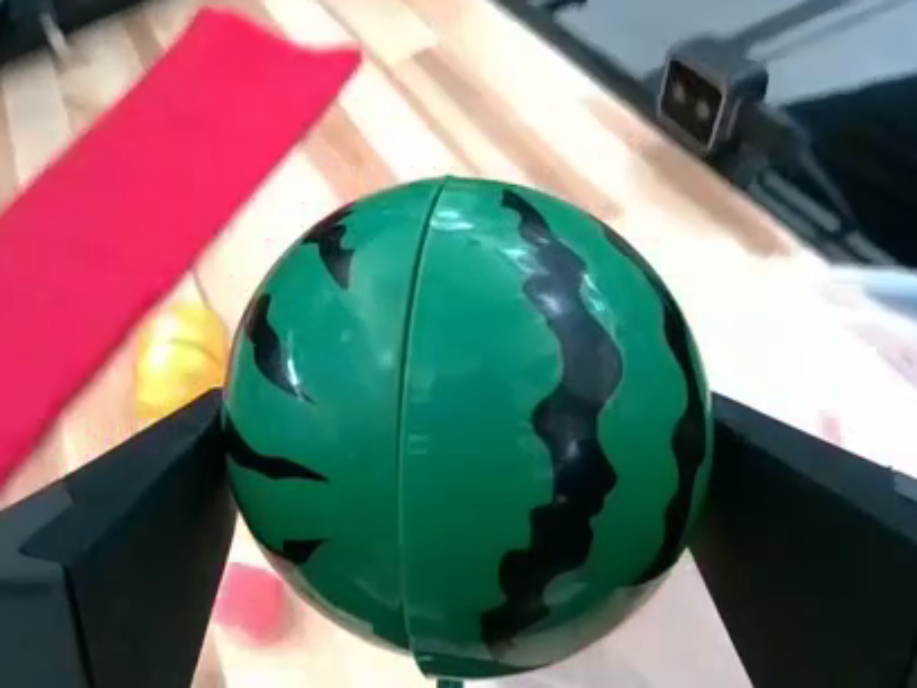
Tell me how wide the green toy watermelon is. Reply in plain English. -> In reality, the green toy watermelon is 55 millimetres wide.
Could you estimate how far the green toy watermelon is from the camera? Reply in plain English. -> The depth of the green toy watermelon is 71 millimetres.
